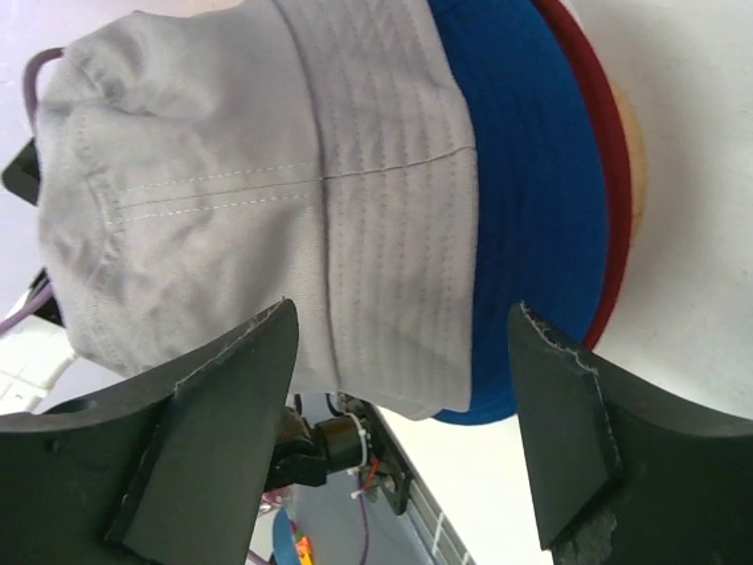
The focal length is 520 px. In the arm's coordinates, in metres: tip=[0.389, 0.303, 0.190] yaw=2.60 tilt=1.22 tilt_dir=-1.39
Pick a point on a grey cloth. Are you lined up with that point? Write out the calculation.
Grey cloth: pixel (257, 152)
Where the gripper would land if it went straight down: (740, 277)
Gap right in the picture ≈ -0.031 m
Gap up in the picture ≈ 0.046 m
Picture right, in the arm's axes = (cos(yaw), sin(yaw)) = (cos(2.60), sin(2.60)) = (-0.857, 0.516)
Picture up, in the arm's axes = (-sin(yaw), cos(yaw)) = (-0.516, -0.857)
Move = gap right × picture right + gap up × picture up = -0.031 × (-0.857, 0.516) + 0.046 × (-0.516, -0.857) = (0.003, -0.055) m
Target = tip + move = (0.389, 0.303) + (0.003, -0.055) = (0.392, 0.248) m
Length of the move = √(0.003² + (-0.055)²) = 0.055 m
Lined up (within 0.02 m)? 0.055 ≥ 0.02, so no
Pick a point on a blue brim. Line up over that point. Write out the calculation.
Blue brim: pixel (543, 245)
Where the gripper would land if it went straight down: (740, 277)
Gap right in the picture ≈ -0.010 m
Gap up in the picture ≈ 0.017 m
Picture right, in the arm's axes = (cos(yaw), sin(yaw)) = (cos(2.60), sin(2.60)) = (-0.857, 0.516)
Picture up, in the arm's axes = (-sin(yaw), cos(yaw)) = (-0.516, -0.857)
Move = gap right × picture right + gap up × picture up = -0.010 × (-0.857, 0.516) + 0.017 × (-0.516, -0.857) = (0.000, -0.020) m
Target = tip + move = (0.389, 0.303) + (0.000, -0.020) = (0.389, 0.283) m
Length of the move = √(0.000² + (-0.020)²) = 0.02000 m
Lined up to begin with (within 0.02 m)? 0.02000 ≥ 0.02, so no
